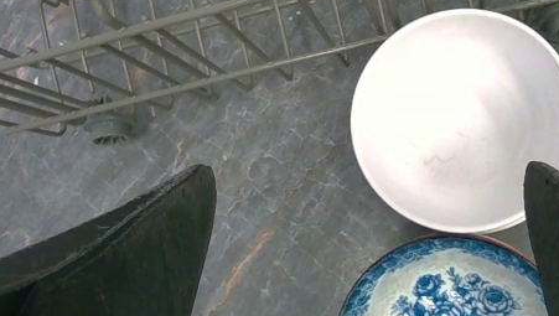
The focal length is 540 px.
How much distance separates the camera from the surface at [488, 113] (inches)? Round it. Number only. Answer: 11
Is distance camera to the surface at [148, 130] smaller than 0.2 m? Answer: No
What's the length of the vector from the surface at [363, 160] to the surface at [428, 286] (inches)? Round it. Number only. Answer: 3
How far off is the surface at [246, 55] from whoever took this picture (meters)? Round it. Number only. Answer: 0.41
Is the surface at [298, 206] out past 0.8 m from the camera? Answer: No
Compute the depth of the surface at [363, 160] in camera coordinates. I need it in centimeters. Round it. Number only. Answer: 27
